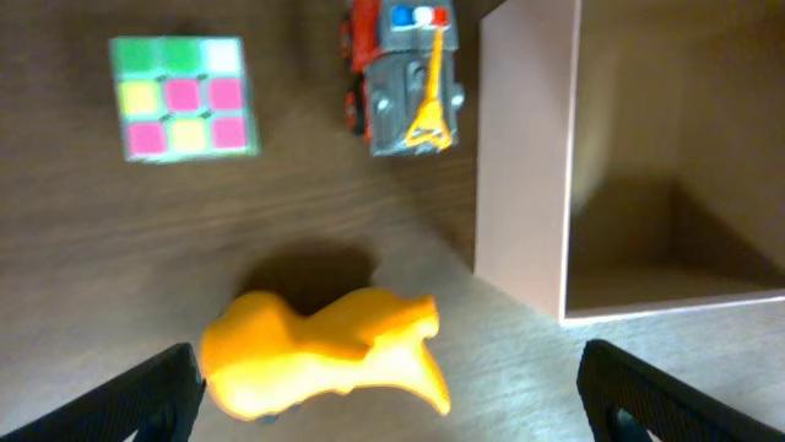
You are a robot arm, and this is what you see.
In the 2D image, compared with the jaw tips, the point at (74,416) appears lower.
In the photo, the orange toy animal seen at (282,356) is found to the left of the gripper.
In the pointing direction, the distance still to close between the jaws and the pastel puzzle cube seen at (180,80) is 5 in.
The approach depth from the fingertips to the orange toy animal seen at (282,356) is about 4 in.
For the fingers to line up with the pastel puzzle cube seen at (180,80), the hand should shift 4 in to the left.
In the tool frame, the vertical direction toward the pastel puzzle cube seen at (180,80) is up.
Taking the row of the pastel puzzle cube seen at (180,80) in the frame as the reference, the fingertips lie below it.
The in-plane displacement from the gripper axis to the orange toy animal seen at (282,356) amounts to 2 in to the left and 4 in down.
